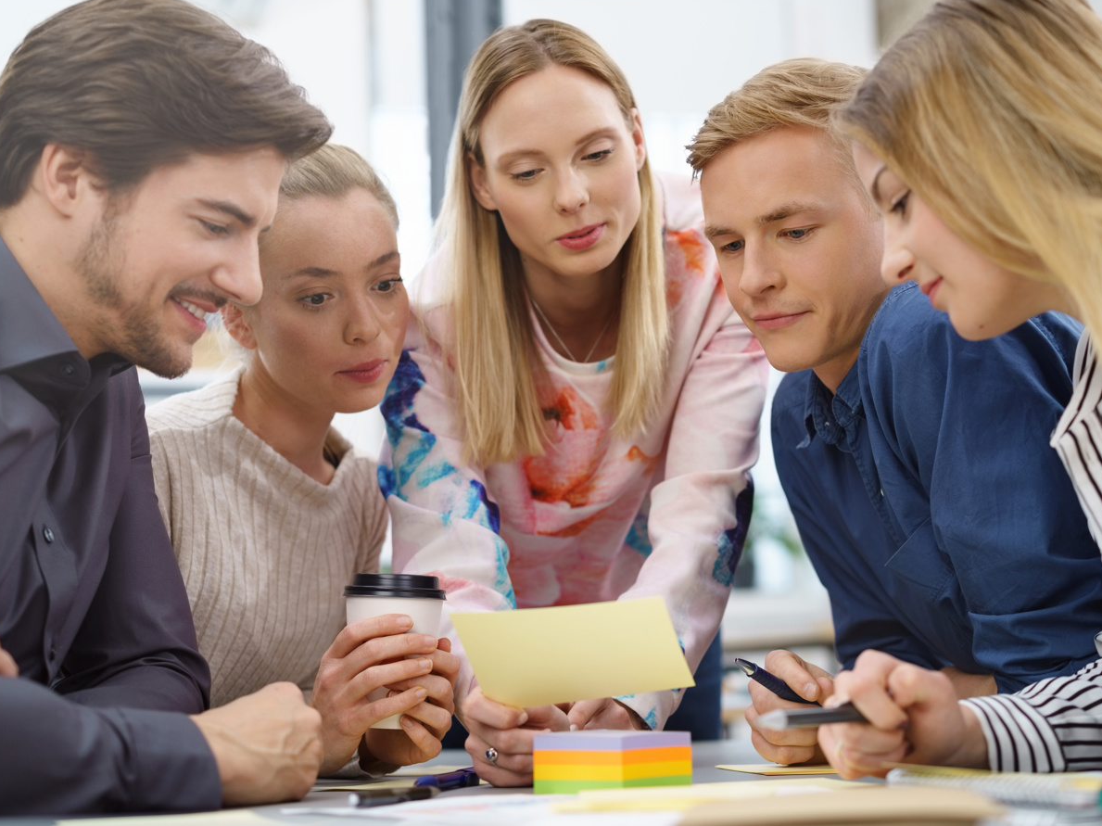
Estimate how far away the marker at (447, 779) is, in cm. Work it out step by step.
Edges: (414, 785), (478, 775)
Real size parallel to the image plane ~ 4.6 cm
Size in pixels = sqrt((478 - 414)**2 + (785 - 775)**2) = 65 px
Focal length ~ 1980 px
Distance = focal length * real size / size in pixels = 1980 * 4.6 / 65 = 140.1 cm
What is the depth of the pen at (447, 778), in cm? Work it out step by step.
Edges: (414, 785), (478, 775)
Real size parallel to the image plane ~ 4.6 cm
Size in pixels = sqrt((478 - 414)**2 + (785 - 775)**2) = 65 px
Distance = focal length * real size / size in pixels = 1980 * 4.6 / 65 = 140.1 cm
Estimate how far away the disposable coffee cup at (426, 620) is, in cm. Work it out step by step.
Edges: (396, 573), (392, 729)
Real size parallel to the image plane ~ 12.2 cm
Size in pixels = sqrt((396 - 392)**2 + (729 - 573)**2) = 156 px
Distance = focal length * real size / size in pixels = 1980 * 12.2 / 156 = 154.8 cm
